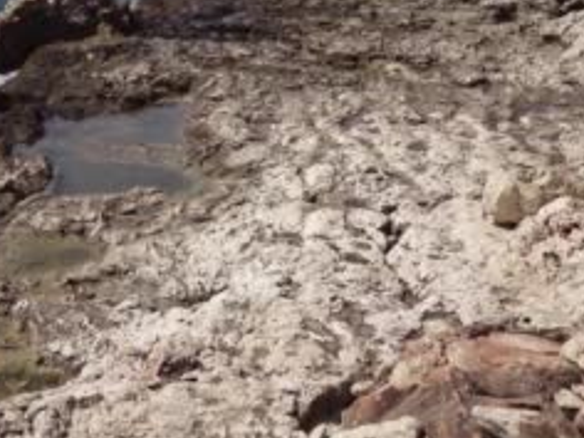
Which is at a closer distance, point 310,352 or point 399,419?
point 399,419

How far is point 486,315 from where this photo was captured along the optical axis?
22521 millimetres

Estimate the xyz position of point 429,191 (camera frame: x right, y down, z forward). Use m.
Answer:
(4.27, -0.87, 29.39)

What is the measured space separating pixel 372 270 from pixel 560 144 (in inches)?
410

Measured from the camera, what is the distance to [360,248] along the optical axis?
86.4 feet

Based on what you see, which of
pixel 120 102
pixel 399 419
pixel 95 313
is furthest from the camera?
pixel 120 102

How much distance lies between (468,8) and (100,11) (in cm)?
1833

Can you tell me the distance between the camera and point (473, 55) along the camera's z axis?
1590 inches

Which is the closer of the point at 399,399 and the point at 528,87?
the point at 399,399

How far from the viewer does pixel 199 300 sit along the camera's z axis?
25.4 m

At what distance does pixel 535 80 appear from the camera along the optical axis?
123 feet

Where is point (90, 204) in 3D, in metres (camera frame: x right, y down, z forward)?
(-6.72, -0.50, 30.72)

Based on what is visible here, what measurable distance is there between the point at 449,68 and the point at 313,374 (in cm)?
2188

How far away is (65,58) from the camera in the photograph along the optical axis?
4239 centimetres

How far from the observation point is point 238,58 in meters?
41.3

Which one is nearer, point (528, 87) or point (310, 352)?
point (310, 352)

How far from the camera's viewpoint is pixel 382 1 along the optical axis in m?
48.4

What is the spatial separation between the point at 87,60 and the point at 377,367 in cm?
2600

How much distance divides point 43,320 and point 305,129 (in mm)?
13064

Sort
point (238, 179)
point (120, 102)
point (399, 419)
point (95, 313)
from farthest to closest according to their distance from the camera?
point (120, 102) → point (238, 179) → point (95, 313) → point (399, 419)

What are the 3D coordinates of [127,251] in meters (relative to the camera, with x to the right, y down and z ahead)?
(-4.99, 0.96, 28.06)

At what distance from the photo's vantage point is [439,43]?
42058 millimetres

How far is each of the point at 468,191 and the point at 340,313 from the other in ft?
25.7
